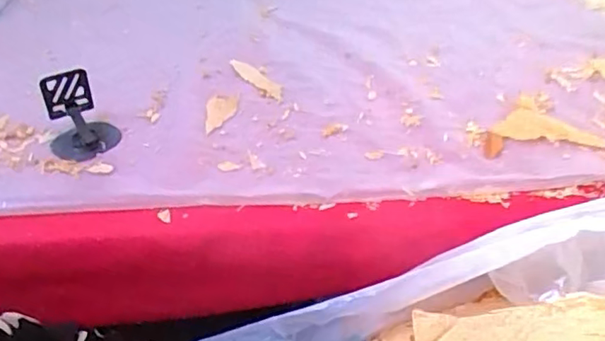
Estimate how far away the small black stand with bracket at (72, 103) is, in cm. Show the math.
Edges: (53, 74), (94, 157)
Actual size ≈ 11.5 cm
Apparent size = √((94 - 53)² + (157 - 74)²) = 93 px
Focal length ≈ 570 px
Distance = focal length × actual size / apparent size = 570 × 11.5 / 93 = 70.5 cm
